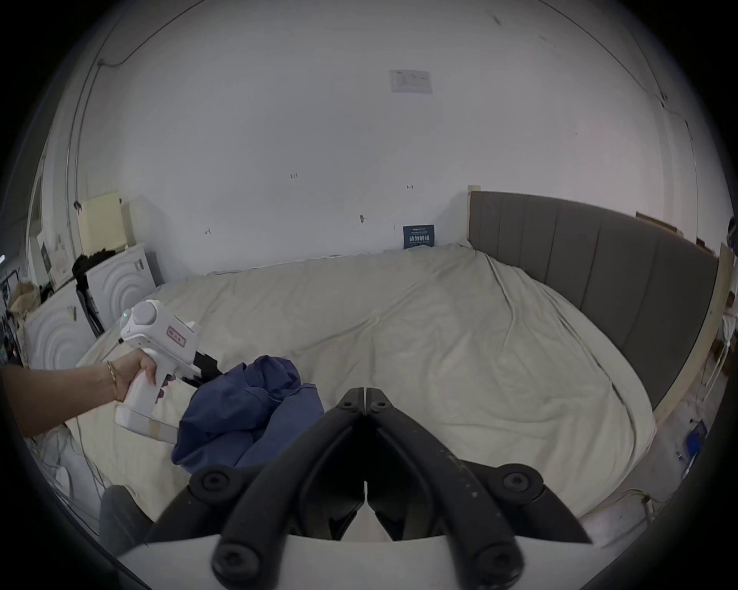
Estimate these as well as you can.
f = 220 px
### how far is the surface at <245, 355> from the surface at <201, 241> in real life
Close to 116.8 centimetres.

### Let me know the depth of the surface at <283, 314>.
Roughly 59.7 centimetres.

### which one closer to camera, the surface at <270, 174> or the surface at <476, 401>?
That would be the surface at <476, 401>.

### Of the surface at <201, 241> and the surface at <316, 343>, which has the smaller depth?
The surface at <316, 343>, I think.

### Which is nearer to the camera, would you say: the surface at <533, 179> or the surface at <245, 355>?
It looks like the surface at <245, 355> is nearer.

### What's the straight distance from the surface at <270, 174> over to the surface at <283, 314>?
Roughly 86.7 centimetres in a straight line.

